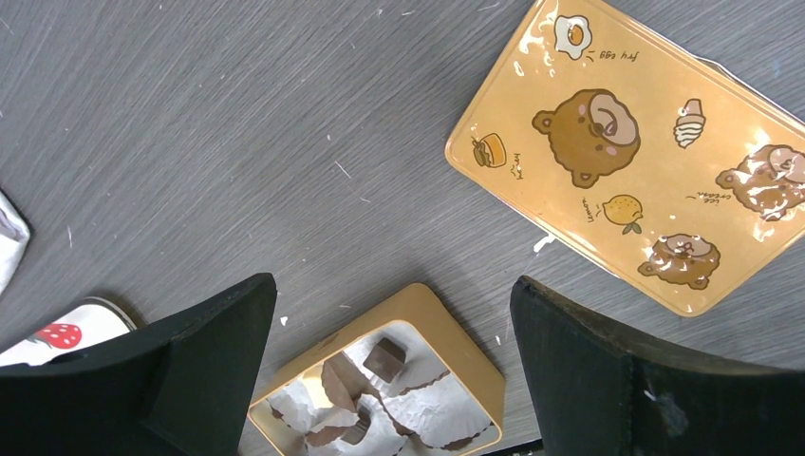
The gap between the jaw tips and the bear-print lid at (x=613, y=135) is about 164 millimetres.
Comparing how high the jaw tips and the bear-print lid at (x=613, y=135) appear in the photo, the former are lower.
